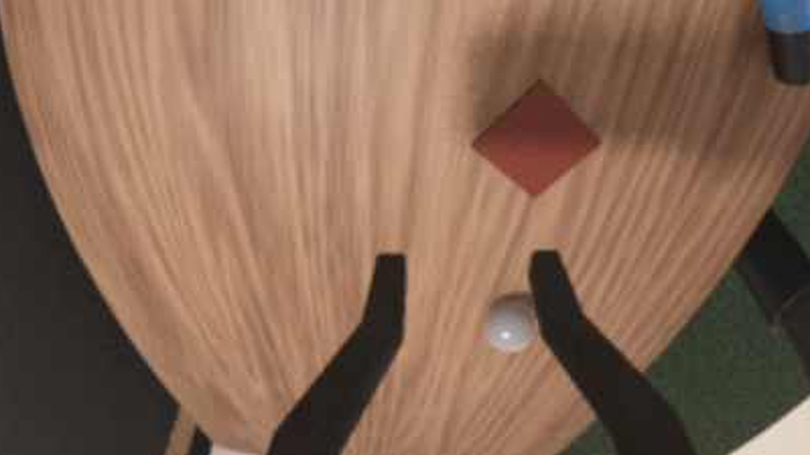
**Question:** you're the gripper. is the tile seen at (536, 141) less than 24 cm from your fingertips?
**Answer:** Yes

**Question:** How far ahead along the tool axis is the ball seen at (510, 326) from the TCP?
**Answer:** 7.3 cm

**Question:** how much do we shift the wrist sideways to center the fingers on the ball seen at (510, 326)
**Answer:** 4.2 cm right

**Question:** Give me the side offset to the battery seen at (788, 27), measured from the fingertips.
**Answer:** 17.9 cm right

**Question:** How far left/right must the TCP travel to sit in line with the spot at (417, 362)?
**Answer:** 3.0 cm left

